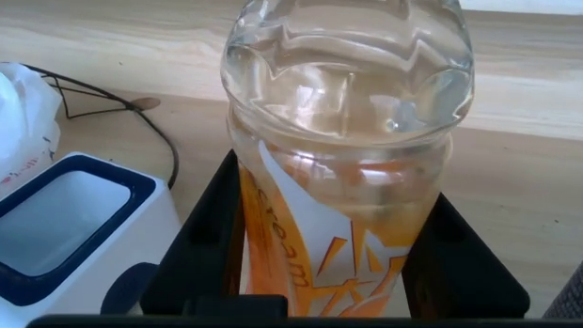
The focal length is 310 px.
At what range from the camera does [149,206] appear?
18.8 cm

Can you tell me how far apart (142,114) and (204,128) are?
0.103 metres

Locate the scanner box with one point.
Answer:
(59, 227)

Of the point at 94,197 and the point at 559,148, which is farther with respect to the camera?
the point at 559,148

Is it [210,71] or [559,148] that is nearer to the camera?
[559,148]

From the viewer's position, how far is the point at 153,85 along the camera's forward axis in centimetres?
47.6

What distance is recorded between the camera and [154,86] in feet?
1.565

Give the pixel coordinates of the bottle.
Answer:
[342,134]

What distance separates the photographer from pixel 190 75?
45.0 cm

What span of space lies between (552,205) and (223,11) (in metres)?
0.411

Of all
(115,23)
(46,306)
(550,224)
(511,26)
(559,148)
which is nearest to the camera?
(46,306)

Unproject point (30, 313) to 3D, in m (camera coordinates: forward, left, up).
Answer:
(0.138, 0.117, -0.067)

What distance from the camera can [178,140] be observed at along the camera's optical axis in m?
0.384

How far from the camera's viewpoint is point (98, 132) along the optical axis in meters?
0.402

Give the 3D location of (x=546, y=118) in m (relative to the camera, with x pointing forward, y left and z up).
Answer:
(0.341, -0.287, 0.051)

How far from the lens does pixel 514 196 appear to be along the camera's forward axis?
0.287 metres

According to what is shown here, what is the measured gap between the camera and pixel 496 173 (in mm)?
312

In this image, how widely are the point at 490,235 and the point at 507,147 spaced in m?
0.150

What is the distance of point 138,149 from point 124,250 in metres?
0.217
